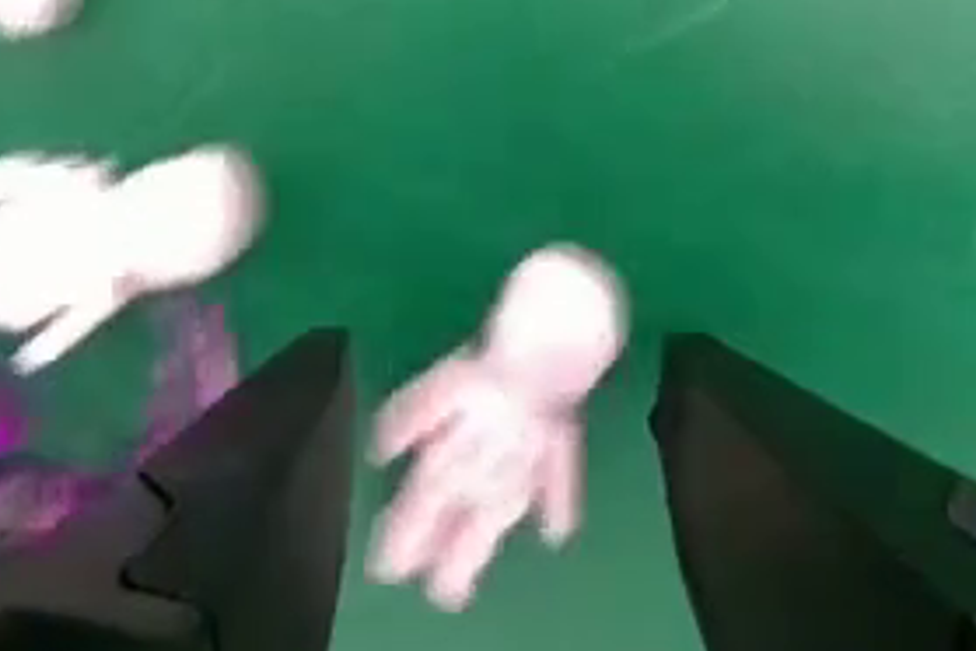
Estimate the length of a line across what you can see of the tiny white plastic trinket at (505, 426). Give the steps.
Real size: about 2.0 cm
Endpoints: (391, 397), (581, 446)
Apparent size = sqrt((581 - 391)^2 + (446 - 397)^2) = 196 px
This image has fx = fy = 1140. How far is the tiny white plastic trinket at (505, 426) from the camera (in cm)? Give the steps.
Depth = focal length * real size / apparent size = 1140 * 2.0 / 196 = 11.6 cm
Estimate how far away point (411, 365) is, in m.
0.117
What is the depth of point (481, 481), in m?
0.114
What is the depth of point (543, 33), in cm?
11.0
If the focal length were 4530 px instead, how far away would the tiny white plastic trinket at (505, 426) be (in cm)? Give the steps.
Depth = focal length * real size / apparent size = 4530 * 2.0 / 196 = 46.2 cm
